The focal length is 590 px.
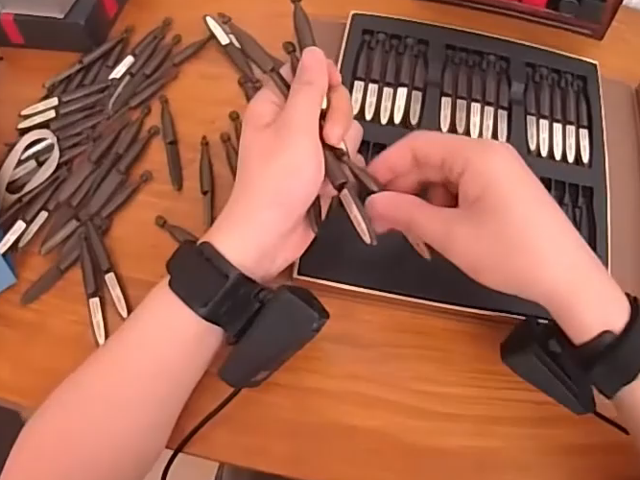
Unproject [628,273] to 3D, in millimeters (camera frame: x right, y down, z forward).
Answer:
(232, 23, 401)

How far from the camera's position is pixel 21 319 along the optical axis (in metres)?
0.389

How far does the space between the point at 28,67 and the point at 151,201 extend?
196mm

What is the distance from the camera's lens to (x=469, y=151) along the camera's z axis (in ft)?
0.996

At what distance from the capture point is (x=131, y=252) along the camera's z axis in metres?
0.414

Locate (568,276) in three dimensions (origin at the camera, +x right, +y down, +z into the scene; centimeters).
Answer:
(13.0, 1.8, 29.1)

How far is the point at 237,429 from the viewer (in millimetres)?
363

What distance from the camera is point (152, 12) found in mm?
505

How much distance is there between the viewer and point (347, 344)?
1.294 feet

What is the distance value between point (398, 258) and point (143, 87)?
0.257m

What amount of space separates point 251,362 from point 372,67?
25.6 centimetres

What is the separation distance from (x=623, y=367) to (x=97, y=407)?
287 mm

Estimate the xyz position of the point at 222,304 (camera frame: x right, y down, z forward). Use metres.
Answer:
(-0.056, 0.037, 0.334)

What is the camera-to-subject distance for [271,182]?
0.326 metres

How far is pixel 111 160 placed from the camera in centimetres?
44.2

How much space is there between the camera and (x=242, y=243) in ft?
1.081
